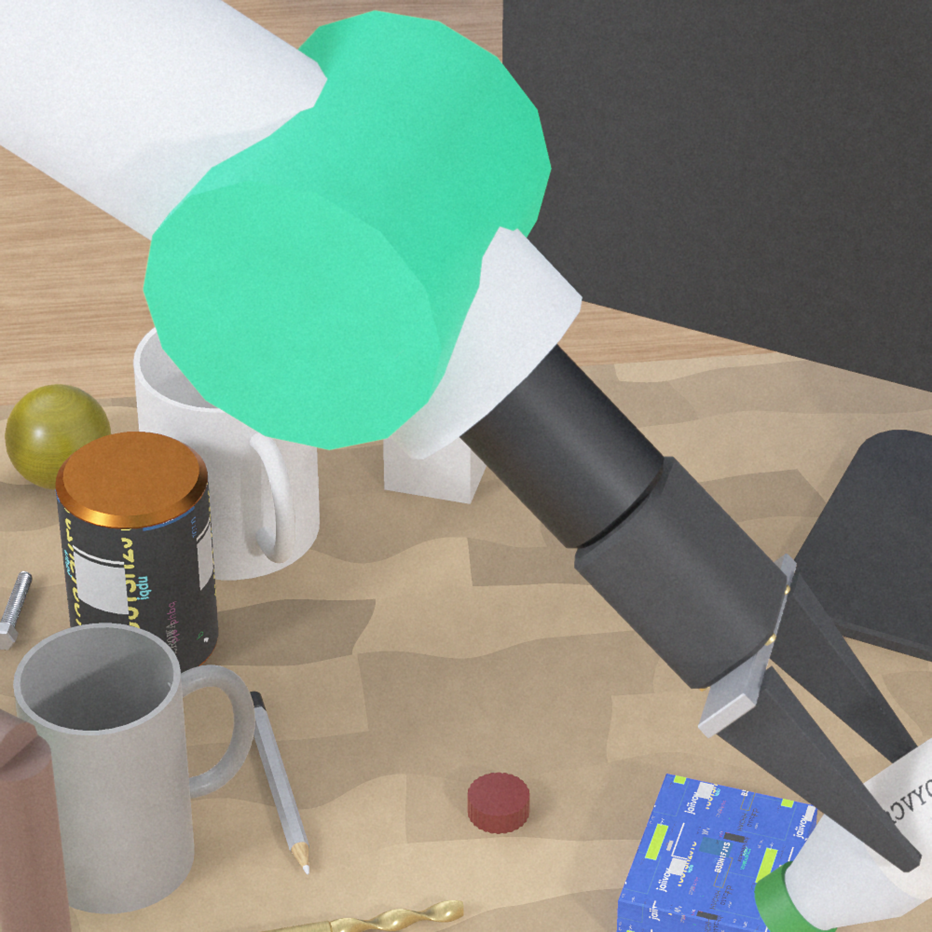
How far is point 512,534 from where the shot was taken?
1.631 m

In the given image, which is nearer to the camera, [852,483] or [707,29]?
[707,29]

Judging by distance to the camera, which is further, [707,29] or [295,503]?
[295,503]

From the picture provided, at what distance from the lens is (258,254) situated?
38.06 inches

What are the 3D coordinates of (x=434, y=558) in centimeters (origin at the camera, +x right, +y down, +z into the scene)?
(-1.6, 4.9, 161.5)

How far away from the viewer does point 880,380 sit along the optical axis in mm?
1737

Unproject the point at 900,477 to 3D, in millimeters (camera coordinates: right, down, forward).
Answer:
(233, 6, 1652)

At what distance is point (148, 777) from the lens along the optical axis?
54.08 inches

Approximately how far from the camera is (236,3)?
3372mm

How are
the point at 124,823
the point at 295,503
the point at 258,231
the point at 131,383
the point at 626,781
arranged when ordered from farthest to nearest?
1. the point at 131,383
2. the point at 295,503
3. the point at 626,781
4. the point at 124,823
5. the point at 258,231

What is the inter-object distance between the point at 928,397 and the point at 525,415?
75.3 centimetres

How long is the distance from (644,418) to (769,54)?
0.954 ft

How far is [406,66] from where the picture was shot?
1.003 meters

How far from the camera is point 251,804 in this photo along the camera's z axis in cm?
147.2

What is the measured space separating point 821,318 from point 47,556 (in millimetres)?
422

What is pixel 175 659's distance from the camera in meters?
1.385

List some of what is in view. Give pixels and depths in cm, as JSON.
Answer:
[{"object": "bolt", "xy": [14, 610], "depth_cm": 156.8}, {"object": "ball", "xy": [51, 430], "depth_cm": 162.2}]

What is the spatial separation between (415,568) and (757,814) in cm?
26.5
